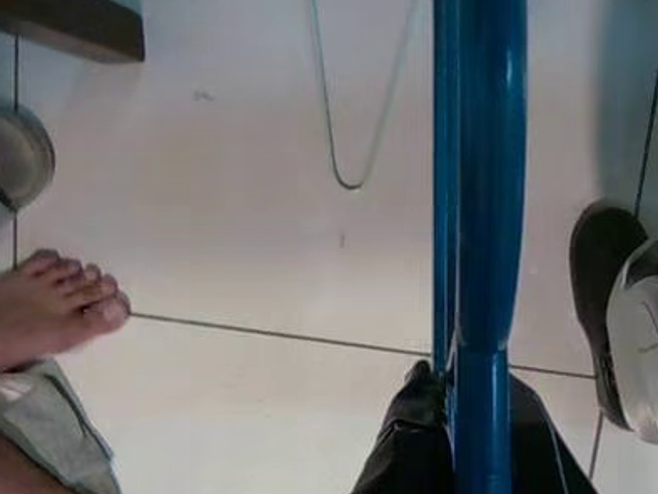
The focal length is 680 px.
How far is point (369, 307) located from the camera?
0.594 metres

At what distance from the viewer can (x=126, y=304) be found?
25.72 inches

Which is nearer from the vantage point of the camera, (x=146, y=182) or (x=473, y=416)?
(x=473, y=416)

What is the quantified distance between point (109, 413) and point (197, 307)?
0.144 meters

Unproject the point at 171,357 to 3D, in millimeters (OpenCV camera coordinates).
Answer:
(-144, 103, 649)

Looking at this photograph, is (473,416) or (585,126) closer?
(473,416)

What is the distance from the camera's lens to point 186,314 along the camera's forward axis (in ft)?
2.095

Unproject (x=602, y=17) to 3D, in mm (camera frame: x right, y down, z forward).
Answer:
(218, -183, 529)

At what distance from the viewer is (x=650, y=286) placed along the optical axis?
29.3 cm

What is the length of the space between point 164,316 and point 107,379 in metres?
0.090

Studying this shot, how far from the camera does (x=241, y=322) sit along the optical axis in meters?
0.627

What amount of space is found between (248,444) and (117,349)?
0.151m

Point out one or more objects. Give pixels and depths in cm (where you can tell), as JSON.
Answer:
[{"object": "pale tiled floor", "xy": [256, 219], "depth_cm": 61.0}, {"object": "blue hanger", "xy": [475, 137]}, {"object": "thin wire hanger", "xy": [313, 35]}]

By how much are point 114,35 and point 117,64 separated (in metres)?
0.039

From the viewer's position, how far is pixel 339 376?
60.8 cm

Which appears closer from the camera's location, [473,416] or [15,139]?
[473,416]

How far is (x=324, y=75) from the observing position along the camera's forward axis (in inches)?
22.75

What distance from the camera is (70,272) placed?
65.5cm
